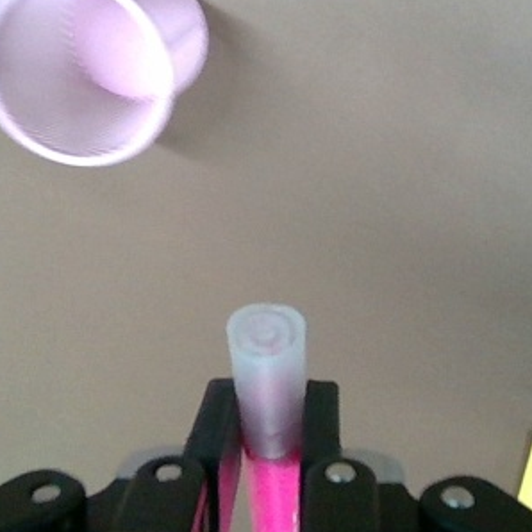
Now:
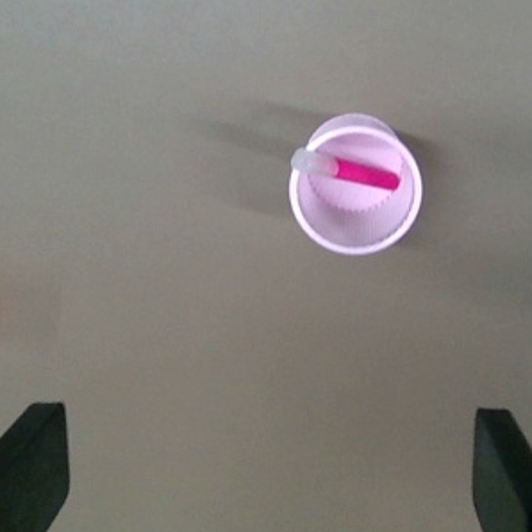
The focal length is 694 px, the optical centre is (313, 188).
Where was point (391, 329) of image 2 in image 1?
[160, 258]
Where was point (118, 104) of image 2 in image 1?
out of view
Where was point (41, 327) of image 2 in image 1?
out of view
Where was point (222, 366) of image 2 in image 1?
out of view
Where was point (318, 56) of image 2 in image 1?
out of view
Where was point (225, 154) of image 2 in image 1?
out of view
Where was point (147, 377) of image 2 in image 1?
out of view
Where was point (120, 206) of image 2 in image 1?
out of view
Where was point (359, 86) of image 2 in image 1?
out of view
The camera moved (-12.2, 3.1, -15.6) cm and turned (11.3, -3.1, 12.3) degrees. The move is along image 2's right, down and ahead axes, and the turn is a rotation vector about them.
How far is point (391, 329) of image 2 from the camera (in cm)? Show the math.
Match in image 1: (160, 258)
Lens distortion: small
Corrected for the turn = (160, 258) rotated by (-11.3, 3.1, -12.3) degrees = (227, 427)
Shift in x = 227 − 391 = -164 px
Pixels from centre = 227 − 313 = -86 px
Depth = (focal length × move right − pixels from centre × move ahead) / shift = (694 × (-12.2) − (-86) × (-15.6)) / (-164) = (-8466.8 − 1341.6) / (-164) = -9808.4 / (-164) = 59.8 cm
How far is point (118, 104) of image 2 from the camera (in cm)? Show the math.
Match in image 1: out of view, so can't triangulate
Depth by eye ≈ 56.5 cm
